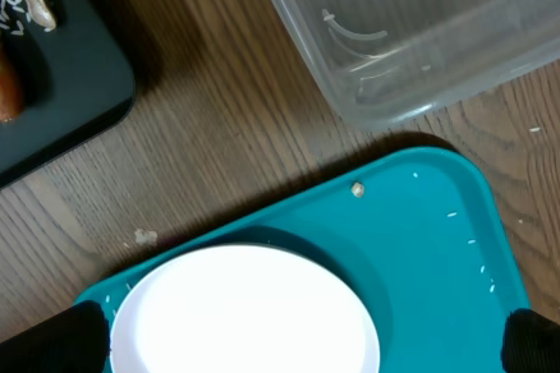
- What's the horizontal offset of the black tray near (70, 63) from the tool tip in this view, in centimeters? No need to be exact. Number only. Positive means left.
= 14
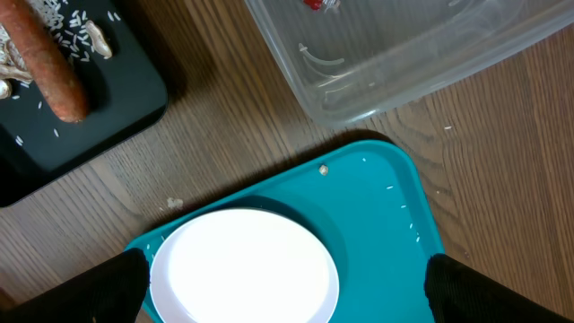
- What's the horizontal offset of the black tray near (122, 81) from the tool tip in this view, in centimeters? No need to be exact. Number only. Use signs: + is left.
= 14
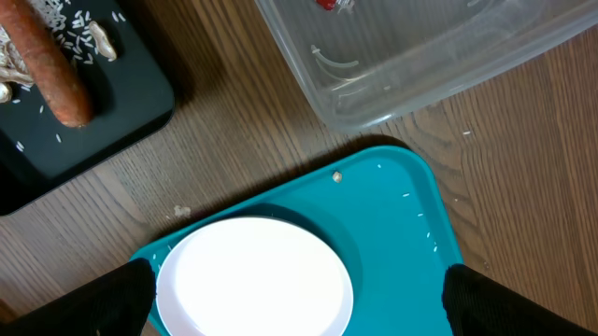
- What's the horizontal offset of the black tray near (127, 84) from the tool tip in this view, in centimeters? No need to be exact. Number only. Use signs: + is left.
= 14
